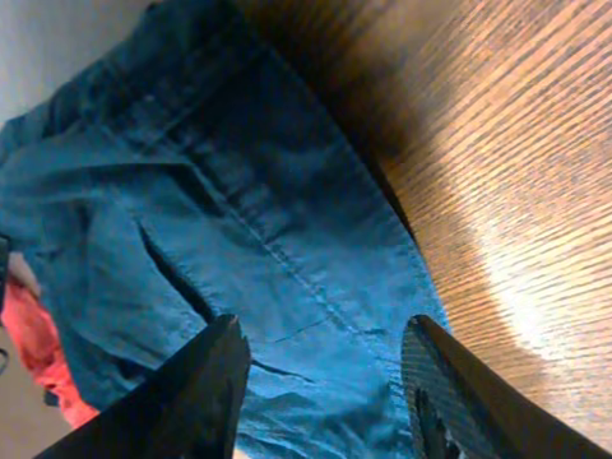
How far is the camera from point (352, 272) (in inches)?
6.52

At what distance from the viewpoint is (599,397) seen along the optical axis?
0.141 meters

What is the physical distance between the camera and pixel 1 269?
1.435 feet

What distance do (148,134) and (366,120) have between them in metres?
0.098

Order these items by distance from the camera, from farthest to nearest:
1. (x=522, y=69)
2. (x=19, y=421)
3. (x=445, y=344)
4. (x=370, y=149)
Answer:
(x=19, y=421), (x=370, y=149), (x=522, y=69), (x=445, y=344)

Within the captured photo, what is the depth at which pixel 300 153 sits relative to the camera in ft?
0.492

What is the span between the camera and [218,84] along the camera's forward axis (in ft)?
0.499

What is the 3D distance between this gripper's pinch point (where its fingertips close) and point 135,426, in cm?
4.8

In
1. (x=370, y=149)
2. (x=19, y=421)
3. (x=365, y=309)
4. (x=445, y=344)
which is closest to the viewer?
(x=445, y=344)

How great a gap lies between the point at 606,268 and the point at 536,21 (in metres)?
0.071

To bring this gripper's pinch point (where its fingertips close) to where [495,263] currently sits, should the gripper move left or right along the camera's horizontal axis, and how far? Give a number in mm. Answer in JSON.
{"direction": "right", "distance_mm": 60}

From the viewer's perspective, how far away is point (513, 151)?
11.2cm

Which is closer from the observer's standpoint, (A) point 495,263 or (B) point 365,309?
(A) point 495,263

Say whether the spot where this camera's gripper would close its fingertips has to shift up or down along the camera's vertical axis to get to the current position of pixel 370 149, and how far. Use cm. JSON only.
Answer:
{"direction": "up", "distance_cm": 6.2}

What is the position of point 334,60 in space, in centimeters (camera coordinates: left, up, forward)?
(-0.9, 5.3, 12.9)

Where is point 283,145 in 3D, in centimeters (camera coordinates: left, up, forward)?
(0.8, 3.0, 15.2)

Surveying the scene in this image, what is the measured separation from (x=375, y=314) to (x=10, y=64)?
27.9cm

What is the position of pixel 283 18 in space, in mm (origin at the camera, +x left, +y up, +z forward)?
(7, 68, 132)

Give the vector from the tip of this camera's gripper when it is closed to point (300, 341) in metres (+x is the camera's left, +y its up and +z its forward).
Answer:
(0.006, -0.020, 0.108)

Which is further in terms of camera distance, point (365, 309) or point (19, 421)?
point (19, 421)

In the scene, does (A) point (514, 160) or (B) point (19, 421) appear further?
(B) point (19, 421)

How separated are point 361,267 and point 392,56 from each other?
3.10 inches

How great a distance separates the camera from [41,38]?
23.0 cm

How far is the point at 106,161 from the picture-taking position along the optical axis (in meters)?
0.208

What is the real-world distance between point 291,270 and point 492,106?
0.103m

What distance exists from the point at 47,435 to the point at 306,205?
1141 millimetres

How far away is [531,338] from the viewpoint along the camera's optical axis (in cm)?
14.5
